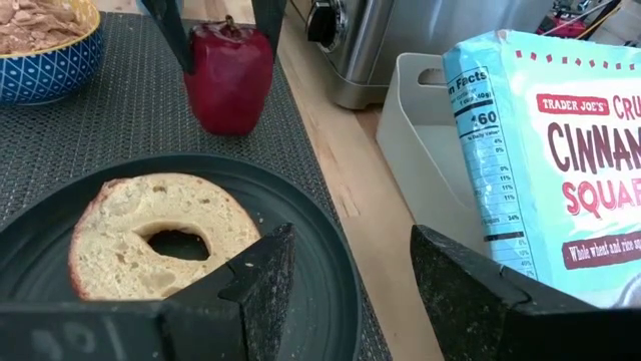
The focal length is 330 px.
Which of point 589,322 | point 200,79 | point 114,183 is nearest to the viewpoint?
point 589,322

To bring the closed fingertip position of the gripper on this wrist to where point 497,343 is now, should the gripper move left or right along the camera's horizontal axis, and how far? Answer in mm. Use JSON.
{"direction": "right", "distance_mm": 24}

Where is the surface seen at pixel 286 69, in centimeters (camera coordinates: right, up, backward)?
(-4.5, 13.3, -38.1)

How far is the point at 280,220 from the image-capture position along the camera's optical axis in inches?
9.00

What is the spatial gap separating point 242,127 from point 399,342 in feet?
0.629

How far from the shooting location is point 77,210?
18.9 centimetres

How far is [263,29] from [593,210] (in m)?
0.230

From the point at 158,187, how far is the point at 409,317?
182mm

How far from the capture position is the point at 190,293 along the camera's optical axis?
2.43 inches

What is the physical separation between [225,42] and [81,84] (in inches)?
5.53

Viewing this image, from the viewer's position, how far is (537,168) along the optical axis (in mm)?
150

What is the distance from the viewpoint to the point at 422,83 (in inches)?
12.32

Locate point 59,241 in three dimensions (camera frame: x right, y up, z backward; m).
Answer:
(-0.148, -0.033, -0.179)

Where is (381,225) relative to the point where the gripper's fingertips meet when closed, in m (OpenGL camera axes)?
(0.034, -0.015, -0.148)

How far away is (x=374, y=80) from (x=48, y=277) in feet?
0.967

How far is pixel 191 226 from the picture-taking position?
0.193m

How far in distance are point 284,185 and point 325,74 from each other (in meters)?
0.174

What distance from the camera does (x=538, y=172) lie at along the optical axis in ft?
0.491

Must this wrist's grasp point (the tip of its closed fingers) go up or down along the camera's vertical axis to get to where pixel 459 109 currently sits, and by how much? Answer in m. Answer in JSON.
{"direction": "up", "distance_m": 0.055}

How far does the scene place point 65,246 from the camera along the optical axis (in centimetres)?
17.9

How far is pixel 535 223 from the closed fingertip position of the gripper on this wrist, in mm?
90

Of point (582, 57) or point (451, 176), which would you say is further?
point (451, 176)

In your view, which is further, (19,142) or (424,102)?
(424,102)

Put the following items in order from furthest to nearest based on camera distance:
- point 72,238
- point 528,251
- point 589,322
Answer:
point 72,238 > point 528,251 > point 589,322

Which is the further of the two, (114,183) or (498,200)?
(114,183)

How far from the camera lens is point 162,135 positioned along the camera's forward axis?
269mm

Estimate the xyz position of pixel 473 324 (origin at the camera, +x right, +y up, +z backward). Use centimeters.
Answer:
(3.3, -3.1, -7.1)
